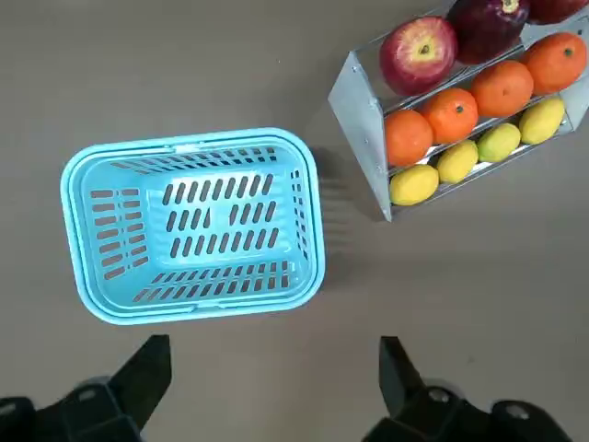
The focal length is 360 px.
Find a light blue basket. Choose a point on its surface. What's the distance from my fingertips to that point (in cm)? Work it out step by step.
Where the fingertips would meet: pixel (277, 342), depth: about 15.6 cm
Light blue basket: pixel (193, 226), depth: about 62.9 cm
Forward = object depth - fingertip depth = 62.9 - 15.6 = 47.3 cm
Right of the fingertips: about -17.2 cm
Down from the fingertips: about -5.1 cm
Straight-line distance = sqrt(forward^2 + right^2 + down^2) = sqrt(47.3^2 + (-17.2)^2 + (-5.1)^2) = 50.6 cm
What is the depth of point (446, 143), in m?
0.489
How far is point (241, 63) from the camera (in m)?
0.599
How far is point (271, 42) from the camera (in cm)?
59.6
